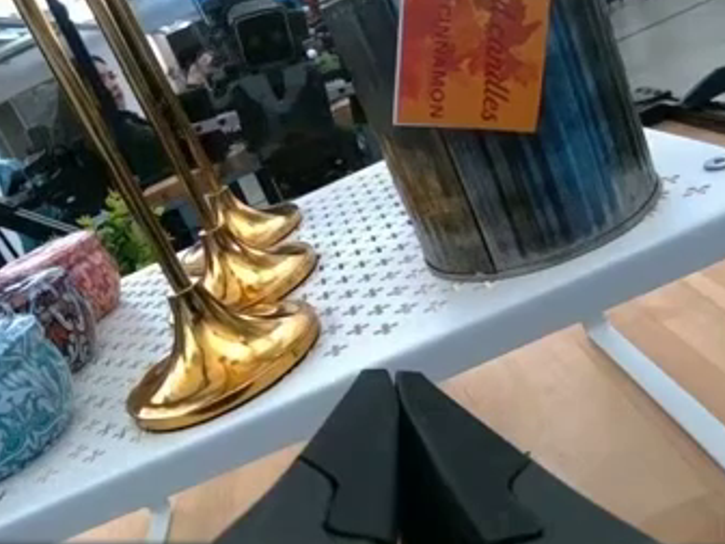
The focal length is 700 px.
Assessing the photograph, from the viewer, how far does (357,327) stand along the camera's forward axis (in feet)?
0.709

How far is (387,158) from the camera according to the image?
0.209 m

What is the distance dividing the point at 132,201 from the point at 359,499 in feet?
0.540

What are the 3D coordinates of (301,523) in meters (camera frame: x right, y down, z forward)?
(-0.005, 0.022, 0.061)

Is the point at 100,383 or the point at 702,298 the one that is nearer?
the point at 100,383

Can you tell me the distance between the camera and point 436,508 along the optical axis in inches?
3.01

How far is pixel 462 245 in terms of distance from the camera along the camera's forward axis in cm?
20.6

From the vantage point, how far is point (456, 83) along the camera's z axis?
0.544 ft

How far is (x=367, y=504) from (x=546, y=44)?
0.141 meters

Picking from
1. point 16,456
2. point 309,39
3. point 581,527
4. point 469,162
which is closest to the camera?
point 581,527

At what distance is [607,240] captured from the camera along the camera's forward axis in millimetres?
196

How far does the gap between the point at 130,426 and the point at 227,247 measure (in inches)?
3.63

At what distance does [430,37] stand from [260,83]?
0.423 metres

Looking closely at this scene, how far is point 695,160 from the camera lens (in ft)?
0.723

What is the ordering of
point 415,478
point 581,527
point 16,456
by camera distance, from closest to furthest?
point 581,527 → point 415,478 → point 16,456

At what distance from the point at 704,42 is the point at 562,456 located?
473.8 cm

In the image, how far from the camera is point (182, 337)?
21.5 cm

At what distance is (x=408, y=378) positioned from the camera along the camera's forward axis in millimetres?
103

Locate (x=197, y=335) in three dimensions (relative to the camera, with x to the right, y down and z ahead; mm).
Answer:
(-51, 19, 212)

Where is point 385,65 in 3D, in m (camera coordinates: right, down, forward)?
(0.006, -0.054, 0.185)

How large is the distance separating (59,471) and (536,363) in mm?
309

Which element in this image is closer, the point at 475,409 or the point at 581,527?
the point at 581,527

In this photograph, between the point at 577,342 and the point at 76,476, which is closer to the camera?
the point at 76,476
